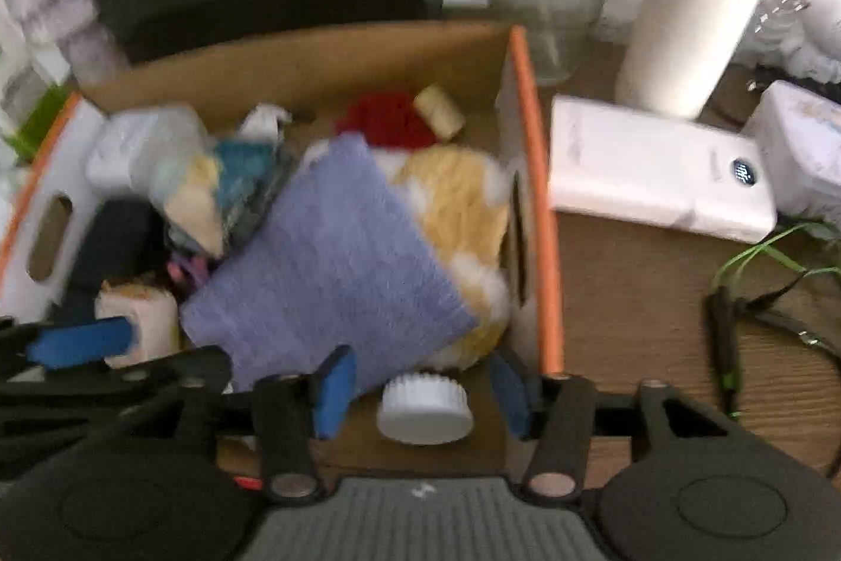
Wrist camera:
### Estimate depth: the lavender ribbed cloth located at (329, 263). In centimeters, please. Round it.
18 cm

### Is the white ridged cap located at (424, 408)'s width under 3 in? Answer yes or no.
Yes

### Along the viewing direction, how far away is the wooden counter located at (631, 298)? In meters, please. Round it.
0.22 m

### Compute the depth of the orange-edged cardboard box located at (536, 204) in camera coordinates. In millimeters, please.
170 mm

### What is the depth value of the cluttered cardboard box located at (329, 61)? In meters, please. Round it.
0.24 m

